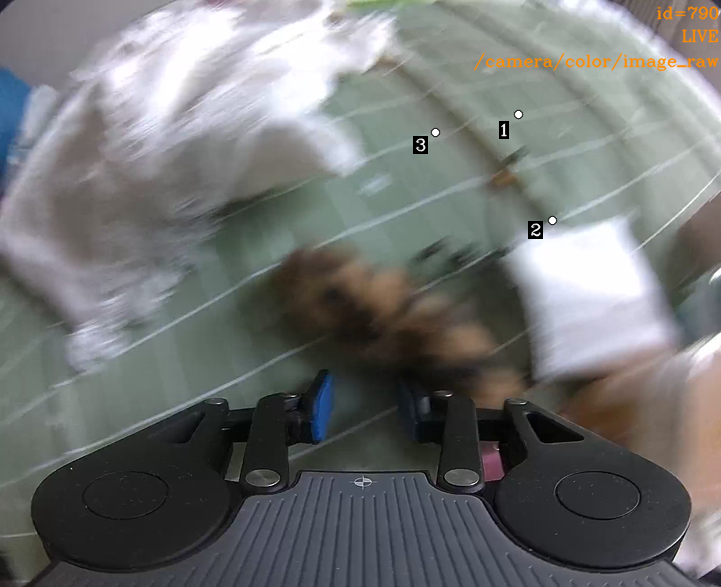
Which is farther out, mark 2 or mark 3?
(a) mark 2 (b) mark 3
(b)
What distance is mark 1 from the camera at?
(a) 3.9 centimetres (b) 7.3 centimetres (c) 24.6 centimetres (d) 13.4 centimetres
(c)
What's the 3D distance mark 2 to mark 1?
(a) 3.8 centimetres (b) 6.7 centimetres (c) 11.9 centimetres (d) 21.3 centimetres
(c)
